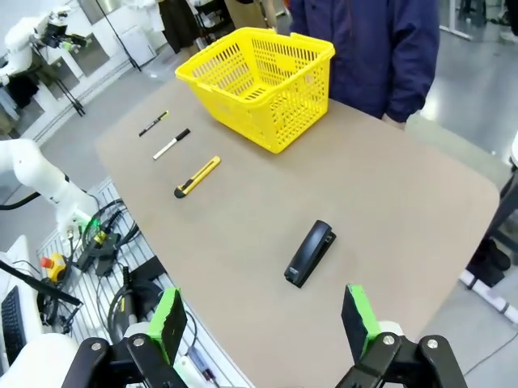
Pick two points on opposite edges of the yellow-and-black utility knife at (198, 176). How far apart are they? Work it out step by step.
Actual span: about 14.3 cm
Edges: (176, 195), (220, 159)
Apparent span = sqrt((220 - 176)^2 + (195 - 159)^2) = 57 px
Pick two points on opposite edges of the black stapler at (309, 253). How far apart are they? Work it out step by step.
Actual span: about 11.8 cm
Edges: (290, 282), (329, 224)
Apparent span = sqrt((329 - 290)^2 + (282 - 224)^2) = 70 px
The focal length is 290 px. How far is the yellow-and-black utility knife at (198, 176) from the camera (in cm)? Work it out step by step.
Depth = focal length * actual span / apparent span = 290 * 14.3 / 57 = 72.8 cm
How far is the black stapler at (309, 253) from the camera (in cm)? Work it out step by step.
Depth = focal length * actual span / apparent span = 290 * 11.8 / 70 = 48.9 cm
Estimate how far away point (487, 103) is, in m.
1.71
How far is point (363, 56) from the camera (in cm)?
65.1
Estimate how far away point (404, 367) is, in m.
0.08
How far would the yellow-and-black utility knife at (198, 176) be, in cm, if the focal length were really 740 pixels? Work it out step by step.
Depth = focal length * actual span / apparent span = 740 * 14.3 / 57 = 185.6 cm
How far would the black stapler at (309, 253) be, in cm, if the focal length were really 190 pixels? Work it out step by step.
Depth = focal length * actual span / apparent span = 190 * 11.8 / 70 = 32.0 cm
